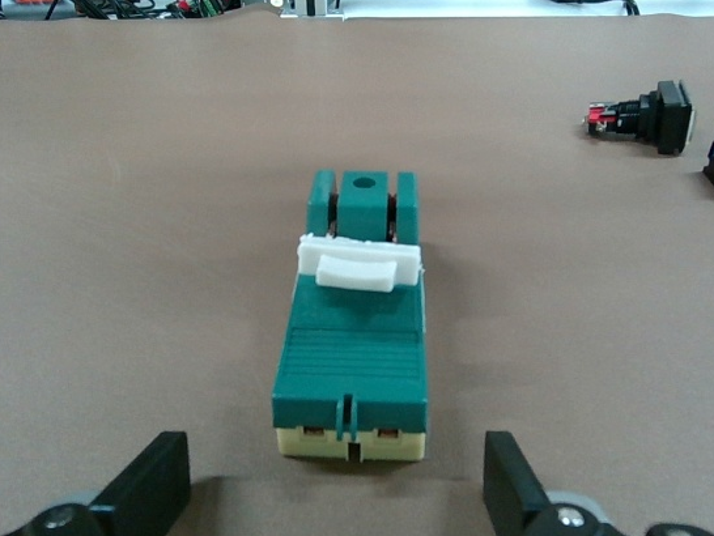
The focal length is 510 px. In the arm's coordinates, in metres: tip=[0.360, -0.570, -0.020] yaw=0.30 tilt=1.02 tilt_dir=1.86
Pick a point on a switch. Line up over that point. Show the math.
Switch: at (351, 344)
Where the gripper would land: (337, 462)
Offset right in the picture ~ 0.005 m
Offset up in the picture ~ 0.014 m
Picture right, in the arm's axes = (cos(yaw), sin(yaw)) = (cos(0.30), sin(0.30)) = (0.955, 0.296)
Picture up, in the arm's axes = (-sin(yaw), cos(yaw)) = (-0.296, 0.955)
Move = offset right * picture right + offset up * picture up = 0.005 * (0.955, 0.296) + 0.014 * (-0.296, 0.955) = (0.001, 0.015) m
New position = tip + move = (0.360, -0.570) + (0.001, 0.015) = (0.361, -0.555) m
Distance to move = sqrt(0.001**2 + 0.015**2) = 0.015 m
Lined up to begin with (within 0.02 m)? 0.015 < 0.02, so yes
